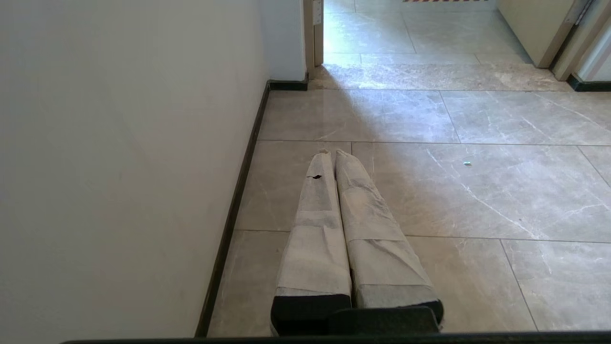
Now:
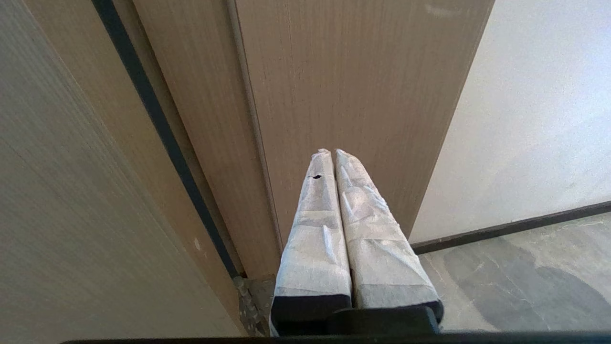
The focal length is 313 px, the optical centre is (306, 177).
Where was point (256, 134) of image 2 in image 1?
out of view
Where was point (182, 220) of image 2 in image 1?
out of view
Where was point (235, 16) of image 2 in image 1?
out of view
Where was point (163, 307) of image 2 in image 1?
out of view
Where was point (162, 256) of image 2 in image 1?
out of view
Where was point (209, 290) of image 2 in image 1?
out of view
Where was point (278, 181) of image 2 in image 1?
out of view
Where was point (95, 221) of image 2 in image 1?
out of view
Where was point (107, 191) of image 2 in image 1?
out of view
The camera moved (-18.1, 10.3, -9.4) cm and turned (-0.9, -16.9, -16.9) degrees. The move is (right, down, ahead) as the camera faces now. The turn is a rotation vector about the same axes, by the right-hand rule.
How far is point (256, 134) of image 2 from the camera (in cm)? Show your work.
Match in image 1: out of view, so can't triangulate
Estimated depth ≈ 30.5 cm
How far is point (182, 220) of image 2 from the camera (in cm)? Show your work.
Match in image 1: out of view, so can't triangulate
Estimated depth ≈ 30.6 cm
